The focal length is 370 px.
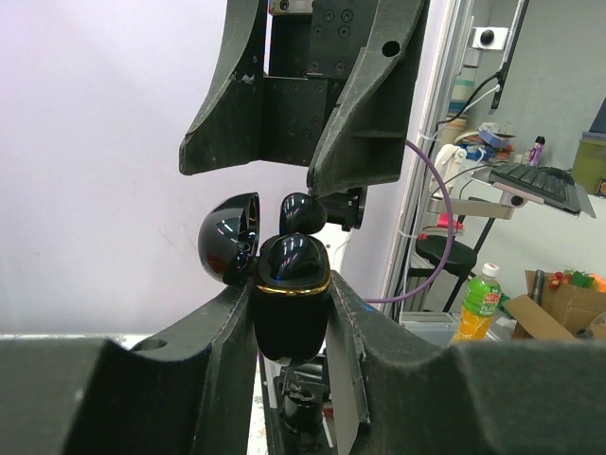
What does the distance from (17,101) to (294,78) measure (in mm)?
630

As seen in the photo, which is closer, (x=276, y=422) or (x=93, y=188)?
(x=276, y=422)

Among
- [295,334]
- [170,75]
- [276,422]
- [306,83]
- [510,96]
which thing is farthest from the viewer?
[510,96]

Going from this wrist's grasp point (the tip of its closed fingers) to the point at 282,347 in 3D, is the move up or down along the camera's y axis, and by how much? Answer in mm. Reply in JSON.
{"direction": "down", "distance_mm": 21}

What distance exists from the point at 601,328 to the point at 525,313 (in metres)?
0.35

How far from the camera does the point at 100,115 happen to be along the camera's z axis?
25.35 inches

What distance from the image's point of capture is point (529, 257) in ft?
7.81

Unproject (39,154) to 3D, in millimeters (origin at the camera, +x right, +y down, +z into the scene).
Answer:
(-454, -134, 650)

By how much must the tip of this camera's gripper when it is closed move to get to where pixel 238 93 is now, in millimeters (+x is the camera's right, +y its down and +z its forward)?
(-28, -89, 41)

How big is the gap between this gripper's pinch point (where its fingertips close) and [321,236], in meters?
0.41

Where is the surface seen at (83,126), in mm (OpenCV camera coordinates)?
(-372, -183, 646)

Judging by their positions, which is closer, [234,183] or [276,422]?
[276,422]

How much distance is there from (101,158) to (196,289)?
31.7 centimetres

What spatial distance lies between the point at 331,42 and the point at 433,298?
2156 mm

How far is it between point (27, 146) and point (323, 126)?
25.69 inches

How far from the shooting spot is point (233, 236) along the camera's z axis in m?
0.12

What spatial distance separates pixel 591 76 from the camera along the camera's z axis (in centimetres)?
242.7

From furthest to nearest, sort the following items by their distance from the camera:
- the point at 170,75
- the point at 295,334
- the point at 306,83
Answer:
the point at 170,75 > the point at 306,83 > the point at 295,334

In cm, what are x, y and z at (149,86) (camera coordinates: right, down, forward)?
(-25.4, -25.0, 64.0)

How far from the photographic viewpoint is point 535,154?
2761mm

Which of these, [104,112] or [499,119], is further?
[499,119]

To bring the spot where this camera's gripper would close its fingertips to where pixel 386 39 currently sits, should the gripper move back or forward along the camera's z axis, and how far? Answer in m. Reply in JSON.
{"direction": "forward", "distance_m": 0.019}

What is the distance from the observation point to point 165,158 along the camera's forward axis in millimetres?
688

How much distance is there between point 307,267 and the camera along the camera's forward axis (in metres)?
0.12

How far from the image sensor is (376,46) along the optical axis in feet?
0.55

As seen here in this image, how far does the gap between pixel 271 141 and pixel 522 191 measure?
0.57 metres

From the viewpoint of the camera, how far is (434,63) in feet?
2.27
